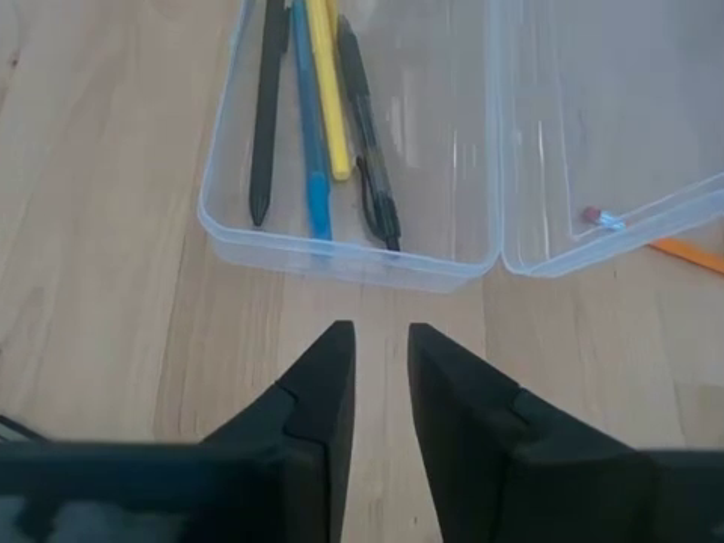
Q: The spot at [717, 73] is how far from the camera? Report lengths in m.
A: 0.325 metres.
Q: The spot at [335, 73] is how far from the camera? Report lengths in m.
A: 0.260 metres.
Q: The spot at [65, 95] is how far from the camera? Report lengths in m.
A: 0.231 metres.
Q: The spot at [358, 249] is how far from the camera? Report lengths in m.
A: 0.214 metres.
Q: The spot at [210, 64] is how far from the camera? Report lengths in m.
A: 0.253 metres.
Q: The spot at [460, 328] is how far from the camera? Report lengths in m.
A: 0.230 metres.
